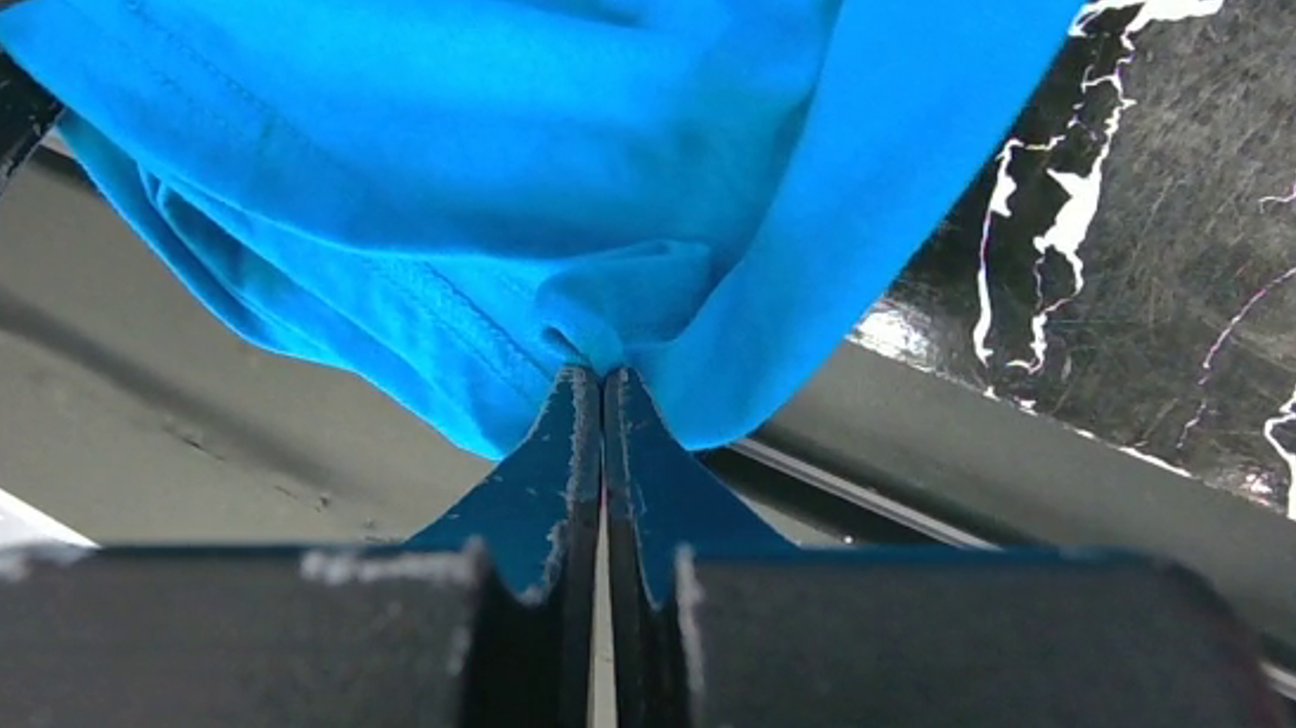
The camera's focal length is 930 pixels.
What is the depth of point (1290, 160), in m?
0.151
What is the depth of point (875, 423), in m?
0.193
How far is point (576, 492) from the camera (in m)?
0.094
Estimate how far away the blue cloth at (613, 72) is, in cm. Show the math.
True span: about 16.9 cm
Opposite edges: (31, 72), (1041, 72)
Apparent span = 1041 - 31 = 1010 px
Depth = focal length * true span / apparent span = 930 * 16.9 / 1010 = 15.6 cm
